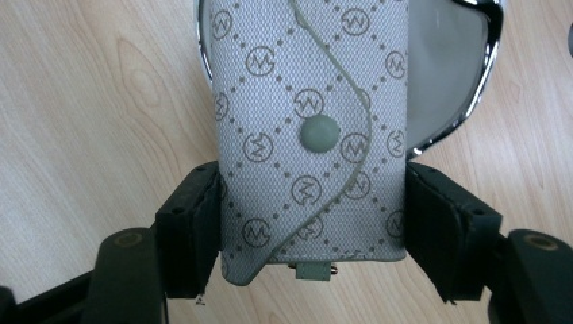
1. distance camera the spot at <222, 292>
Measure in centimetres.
approx. 21.1 centimetres
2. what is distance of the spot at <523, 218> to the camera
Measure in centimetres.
approx. 28.4 centimetres
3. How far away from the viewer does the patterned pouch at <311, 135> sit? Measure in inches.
approx. 3.1 inches
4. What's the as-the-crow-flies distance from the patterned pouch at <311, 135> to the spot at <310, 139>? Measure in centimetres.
approx. 0.1 centimetres
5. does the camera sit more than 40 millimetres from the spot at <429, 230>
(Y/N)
Y
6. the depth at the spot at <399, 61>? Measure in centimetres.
approx. 8.1 centimetres
